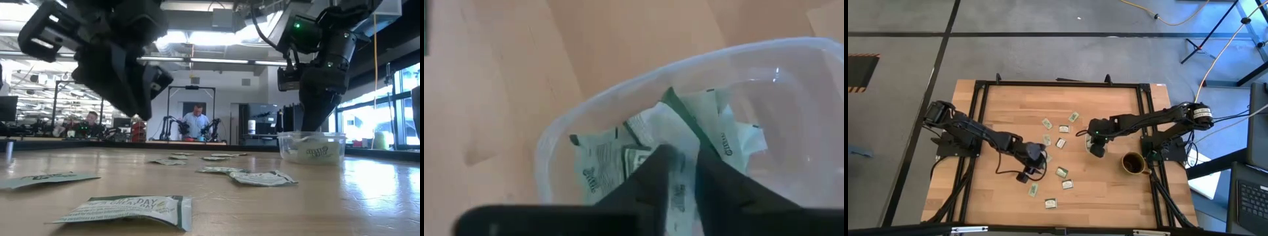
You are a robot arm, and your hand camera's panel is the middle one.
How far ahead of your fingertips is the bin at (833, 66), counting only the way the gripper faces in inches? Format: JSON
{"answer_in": 1.6}
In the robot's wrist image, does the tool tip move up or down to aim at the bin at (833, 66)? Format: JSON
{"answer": "up"}
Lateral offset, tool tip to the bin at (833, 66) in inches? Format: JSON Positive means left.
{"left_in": -3.5}
